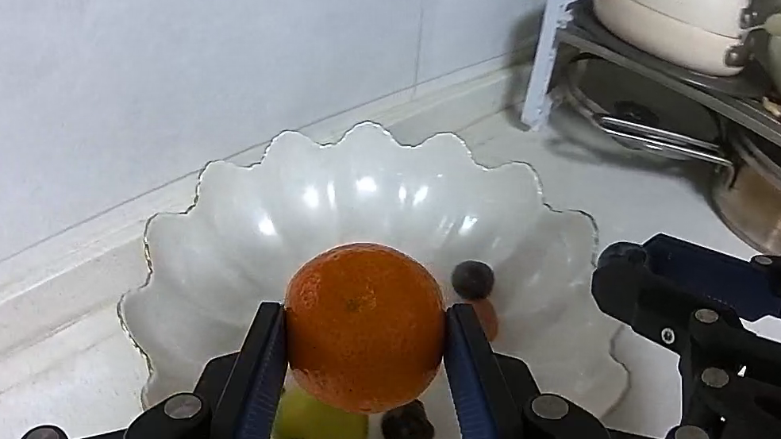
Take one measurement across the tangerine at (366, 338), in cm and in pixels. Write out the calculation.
Real size ~ 4.3 cm
Edges: (361, 243), (370, 412)
Size in pixels = sqrt((370 - 361)**2 + (412 - 243)**2) = 169 px
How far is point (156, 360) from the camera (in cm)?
22.1
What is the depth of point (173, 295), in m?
0.27
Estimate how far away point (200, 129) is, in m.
0.32
